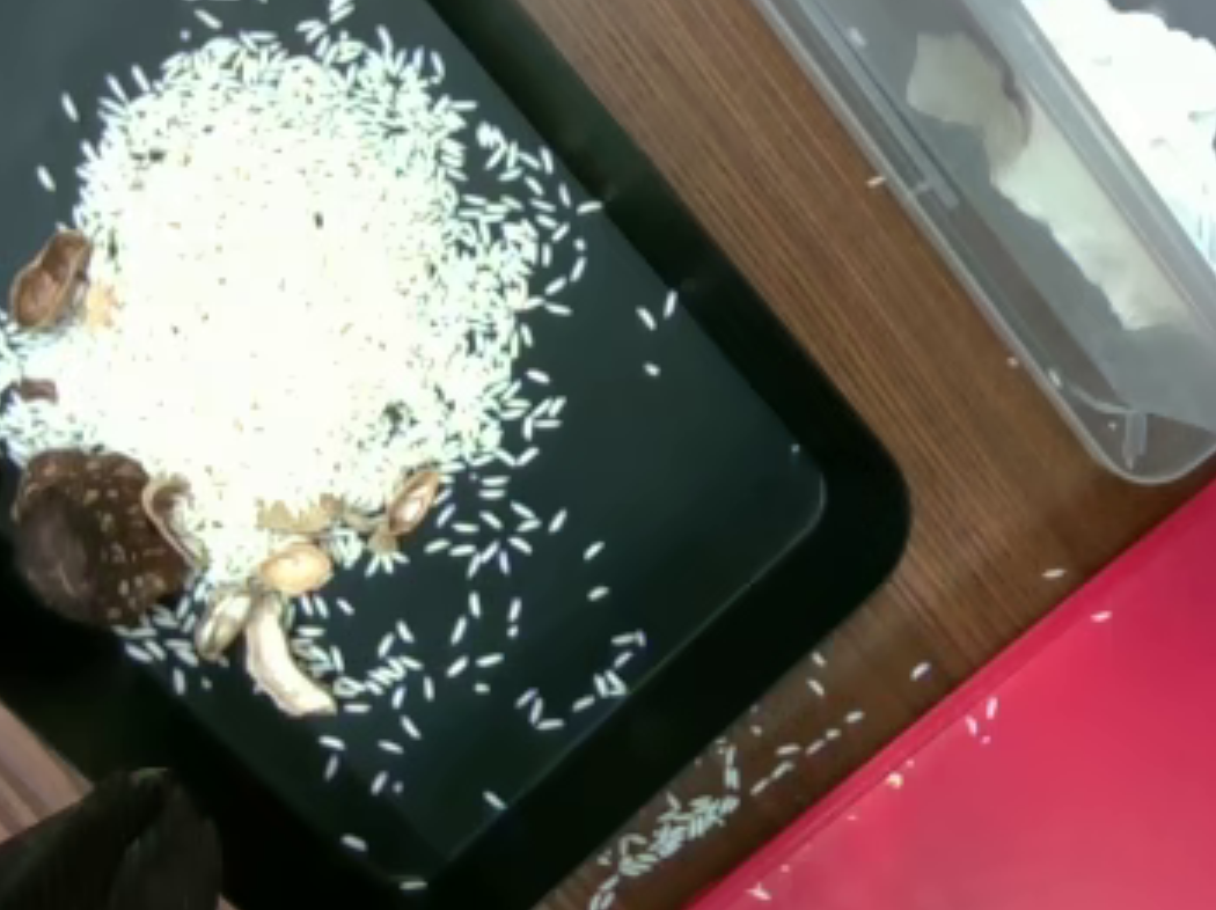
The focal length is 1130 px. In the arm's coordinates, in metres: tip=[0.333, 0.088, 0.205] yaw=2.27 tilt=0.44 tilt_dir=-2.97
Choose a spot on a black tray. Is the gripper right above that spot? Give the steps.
Black tray: pixel (717, 467)
Where the gripper would land: (563, 494)
Gap right in the picture ≈ 0.043 m
Gap up in the picture ≈ 0.007 m
Picture right, in the arm's axes = (cos(yaw), sin(yaw)) = (cos(2.27), sin(2.27)) = (-0.644, 0.765)
Picture up, in the arm's axes = (-sin(yaw), cos(yaw)) = (-0.765, -0.644)
Move = gap right · picture right + gap up · picture up = 0.043 · (-0.644, 0.765) + 0.007 · (-0.765, -0.644) = (-0.033, 0.028) m
Target = tip + move = (0.333, 0.088) + (-0.033, 0.028) = (0.300, 0.116) m
Distance to move = √((-0.033)² + 0.028²) = 0.043 m
Lined up (within 0.02 m)? 0.043 ≥ 0.02, so no
